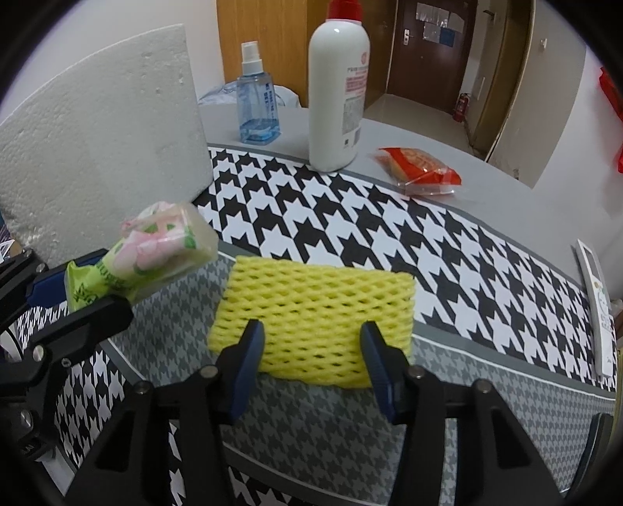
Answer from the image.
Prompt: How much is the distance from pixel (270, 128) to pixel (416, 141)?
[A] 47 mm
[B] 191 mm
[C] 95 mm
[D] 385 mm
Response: [B] 191 mm

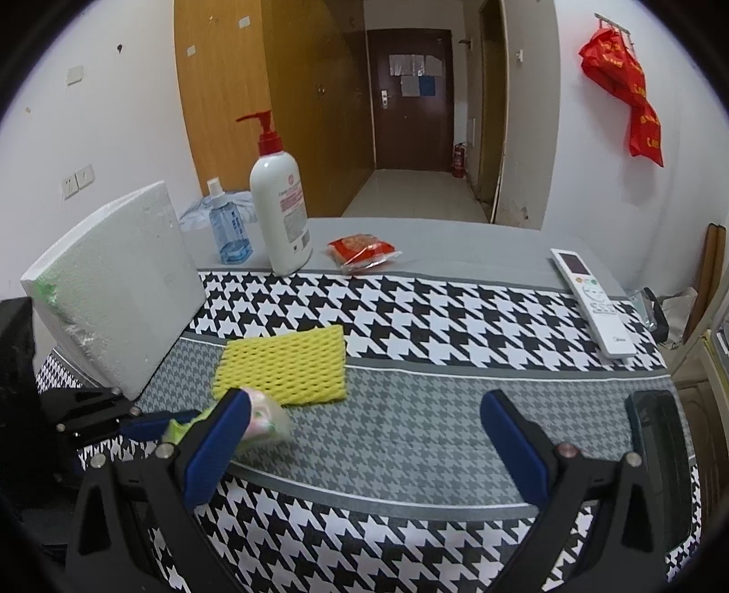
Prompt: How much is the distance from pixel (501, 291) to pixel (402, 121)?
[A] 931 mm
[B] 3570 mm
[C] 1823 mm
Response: [B] 3570 mm

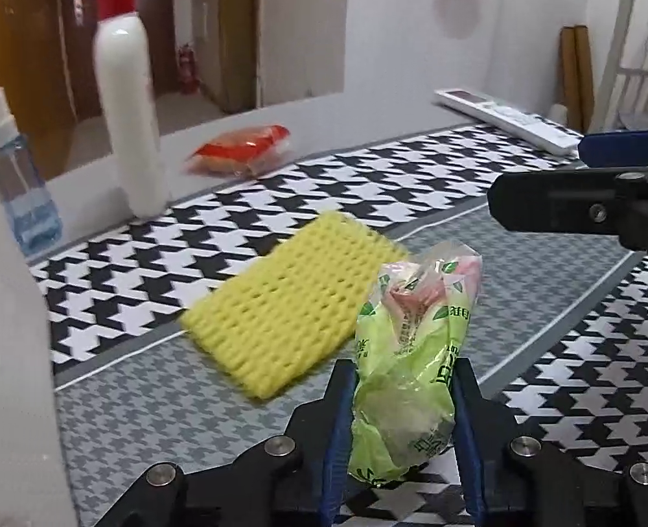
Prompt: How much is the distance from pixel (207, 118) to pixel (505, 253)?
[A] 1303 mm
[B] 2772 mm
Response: [B] 2772 mm

